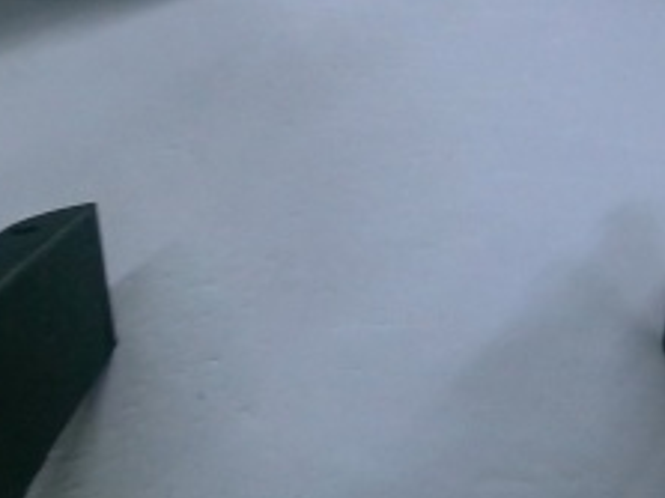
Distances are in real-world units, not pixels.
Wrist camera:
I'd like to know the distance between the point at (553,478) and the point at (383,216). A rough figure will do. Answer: Around 48 millimetres.
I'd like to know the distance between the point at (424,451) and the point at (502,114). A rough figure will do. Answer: Around 62 millimetres.
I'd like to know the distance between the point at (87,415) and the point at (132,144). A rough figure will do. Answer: Around 48 millimetres.
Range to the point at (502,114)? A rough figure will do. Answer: Maybe 118 millimetres.
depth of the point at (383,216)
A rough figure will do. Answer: About 109 millimetres from the camera.
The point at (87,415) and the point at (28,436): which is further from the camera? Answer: Probably the point at (87,415).
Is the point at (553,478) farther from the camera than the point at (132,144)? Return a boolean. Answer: False
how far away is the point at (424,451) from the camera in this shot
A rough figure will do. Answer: Estimated at 92 millimetres.
